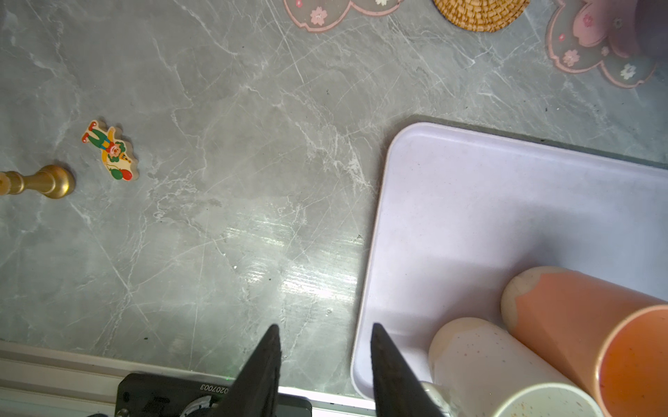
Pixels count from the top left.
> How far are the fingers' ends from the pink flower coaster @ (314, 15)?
Roughly 25.1 centimeters
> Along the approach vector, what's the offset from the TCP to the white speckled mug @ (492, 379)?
Roughly 3.6 centimeters
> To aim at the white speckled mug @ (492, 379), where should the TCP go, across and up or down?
Right by 12.2 centimeters, down by 9.6 centimeters
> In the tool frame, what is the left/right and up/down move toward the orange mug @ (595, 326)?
Right by 19.0 centimeters, down by 5.8 centimeters
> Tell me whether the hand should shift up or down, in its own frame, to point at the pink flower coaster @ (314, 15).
Up
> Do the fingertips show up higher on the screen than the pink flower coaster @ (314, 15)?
No
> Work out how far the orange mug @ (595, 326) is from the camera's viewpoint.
Roughly 16.5 centimeters
